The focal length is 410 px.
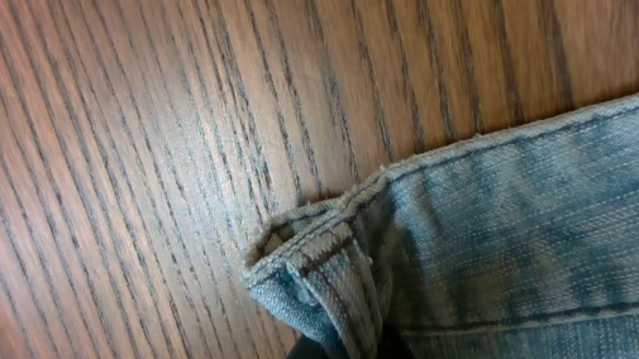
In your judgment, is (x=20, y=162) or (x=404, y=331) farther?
(x=20, y=162)

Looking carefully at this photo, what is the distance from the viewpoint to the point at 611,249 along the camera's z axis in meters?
0.078

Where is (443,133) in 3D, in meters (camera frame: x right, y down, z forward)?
(0.026, -0.010, 0.085)

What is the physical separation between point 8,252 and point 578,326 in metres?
0.152

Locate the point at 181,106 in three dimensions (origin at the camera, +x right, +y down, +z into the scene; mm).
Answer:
(-32, -17, 99)

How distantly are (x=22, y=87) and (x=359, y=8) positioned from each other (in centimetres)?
8.7

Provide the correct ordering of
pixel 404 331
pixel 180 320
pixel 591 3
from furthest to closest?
pixel 180 320 > pixel 404 331 > pixel 591 3

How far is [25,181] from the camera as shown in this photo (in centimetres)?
11.6

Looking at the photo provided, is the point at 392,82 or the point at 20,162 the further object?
the point at 20,162

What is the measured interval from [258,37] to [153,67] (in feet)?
0.088

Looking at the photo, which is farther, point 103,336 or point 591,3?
point 103,336

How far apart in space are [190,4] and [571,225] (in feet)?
0.307

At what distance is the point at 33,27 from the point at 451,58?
0.098 metres

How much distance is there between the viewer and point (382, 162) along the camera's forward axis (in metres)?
0.090

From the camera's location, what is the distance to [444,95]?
0.084 metres

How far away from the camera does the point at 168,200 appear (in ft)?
0.349

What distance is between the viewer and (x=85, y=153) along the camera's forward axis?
0.358 ft

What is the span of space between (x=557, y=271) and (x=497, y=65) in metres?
0.045

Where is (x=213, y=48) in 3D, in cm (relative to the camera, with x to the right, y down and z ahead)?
(-2.3, -2.9, 9.4)

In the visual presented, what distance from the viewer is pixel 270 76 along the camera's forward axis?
0.092m

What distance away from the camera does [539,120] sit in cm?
7.9

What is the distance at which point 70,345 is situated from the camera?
0.127 metres

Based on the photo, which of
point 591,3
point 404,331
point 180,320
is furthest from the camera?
point 180,320
